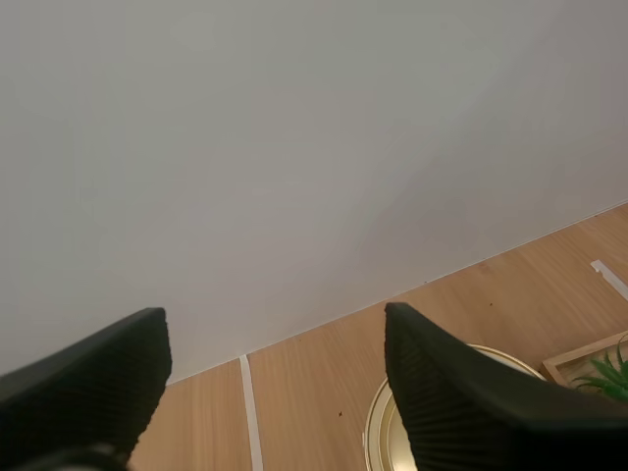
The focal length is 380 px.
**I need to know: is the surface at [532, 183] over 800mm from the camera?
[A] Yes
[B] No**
B

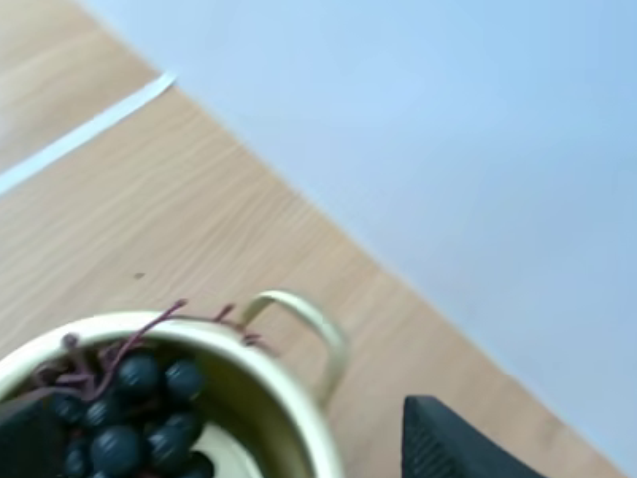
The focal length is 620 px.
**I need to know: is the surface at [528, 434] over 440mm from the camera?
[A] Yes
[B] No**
B

